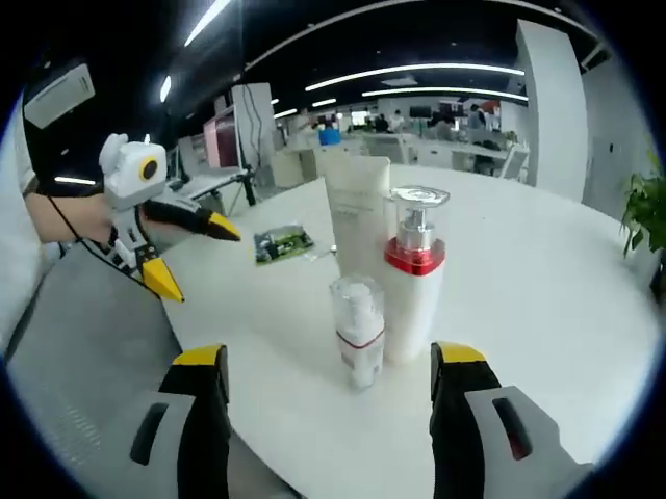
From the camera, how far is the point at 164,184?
0.210 metres

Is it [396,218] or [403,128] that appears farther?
[403,128]

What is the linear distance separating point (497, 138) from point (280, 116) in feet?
15.508

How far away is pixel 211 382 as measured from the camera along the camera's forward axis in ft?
0.218

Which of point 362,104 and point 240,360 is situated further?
point 362,104

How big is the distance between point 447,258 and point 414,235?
253 mm

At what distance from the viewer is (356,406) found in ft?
0.538

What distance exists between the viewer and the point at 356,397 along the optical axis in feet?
0.567

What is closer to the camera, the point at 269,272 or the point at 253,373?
the point at 253,373

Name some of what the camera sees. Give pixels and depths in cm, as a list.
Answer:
- small bottle (358, 331): 13.2 cm
- pump bottle (414, 270): 13.2 cm

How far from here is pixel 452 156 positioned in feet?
6.179

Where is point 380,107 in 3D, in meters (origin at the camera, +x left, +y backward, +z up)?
(-1.241, -4.411, 3.451)

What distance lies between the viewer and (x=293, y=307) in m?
0.294

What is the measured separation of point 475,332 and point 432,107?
17.840 ft

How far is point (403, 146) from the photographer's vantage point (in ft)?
5.777

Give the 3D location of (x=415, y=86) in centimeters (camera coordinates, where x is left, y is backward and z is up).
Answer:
(-200.8, -376.5, 379.0)

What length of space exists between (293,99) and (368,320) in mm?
5804

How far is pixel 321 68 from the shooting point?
3.504 meters
